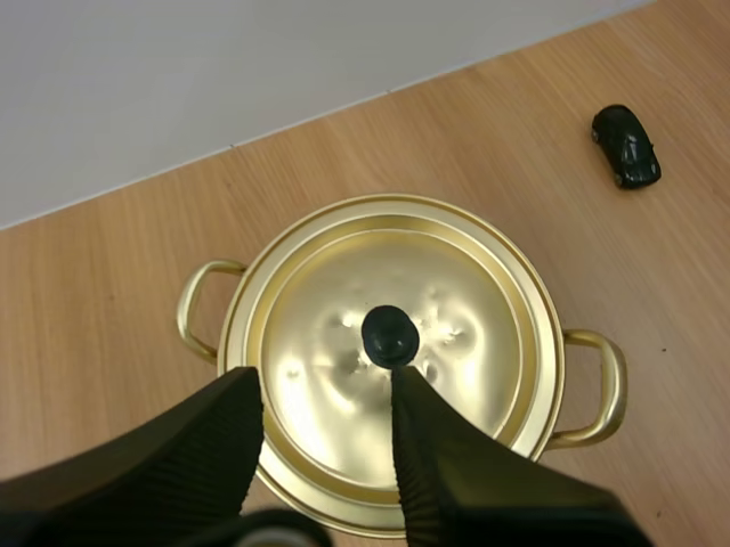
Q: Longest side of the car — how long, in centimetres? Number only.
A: 6.5
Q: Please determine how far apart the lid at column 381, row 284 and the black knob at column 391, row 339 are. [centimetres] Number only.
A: 4.5
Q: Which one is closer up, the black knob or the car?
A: black knob
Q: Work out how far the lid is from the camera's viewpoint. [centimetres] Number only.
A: 23.3
